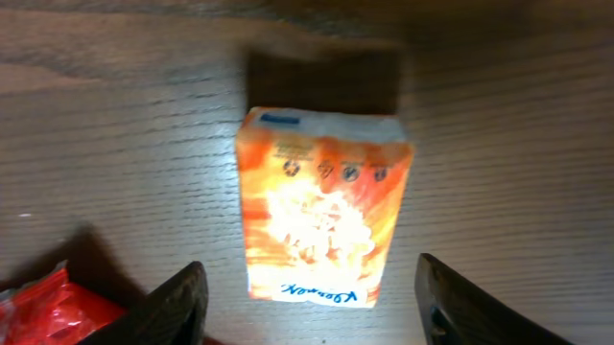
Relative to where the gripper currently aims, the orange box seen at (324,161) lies 1 cm to the right and 4 cm up.
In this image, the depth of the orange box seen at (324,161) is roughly 9 cm.
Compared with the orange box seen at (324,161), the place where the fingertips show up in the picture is lower.
